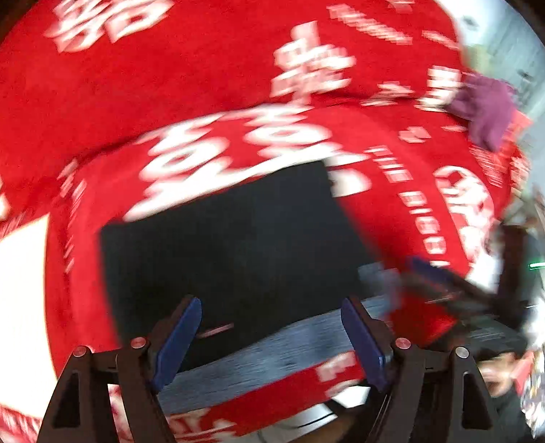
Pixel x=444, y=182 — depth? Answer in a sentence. The picture puts pixel x=444, y=182 at a depth of 436 mm.
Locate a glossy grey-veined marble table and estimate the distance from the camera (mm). This photo doesn't show any glossy grey-veined marble table.
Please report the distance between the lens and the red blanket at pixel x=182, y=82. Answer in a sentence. The camera sees the red blanket at pixel x=182, y=82 at a depth of 317 mm.
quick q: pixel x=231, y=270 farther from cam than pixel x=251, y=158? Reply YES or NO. NO
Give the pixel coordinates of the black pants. x=229, y=241
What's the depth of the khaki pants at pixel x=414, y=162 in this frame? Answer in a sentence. I can't spot any khaki pants.
